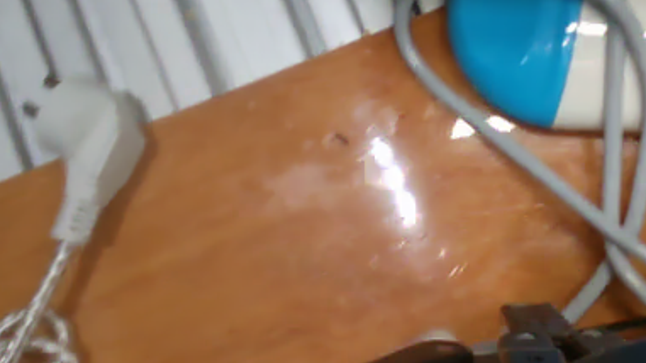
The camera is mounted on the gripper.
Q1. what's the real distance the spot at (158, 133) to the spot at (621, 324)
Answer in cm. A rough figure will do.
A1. 21 cm

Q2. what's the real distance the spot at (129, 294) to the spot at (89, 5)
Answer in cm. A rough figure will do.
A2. 13 cm

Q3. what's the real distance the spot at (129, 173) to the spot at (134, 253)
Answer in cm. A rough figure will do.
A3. 4 cm

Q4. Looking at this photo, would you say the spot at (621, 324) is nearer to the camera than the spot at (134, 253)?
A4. yes

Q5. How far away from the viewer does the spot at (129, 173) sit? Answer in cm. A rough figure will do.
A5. 33 cm

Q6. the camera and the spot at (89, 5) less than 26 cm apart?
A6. no

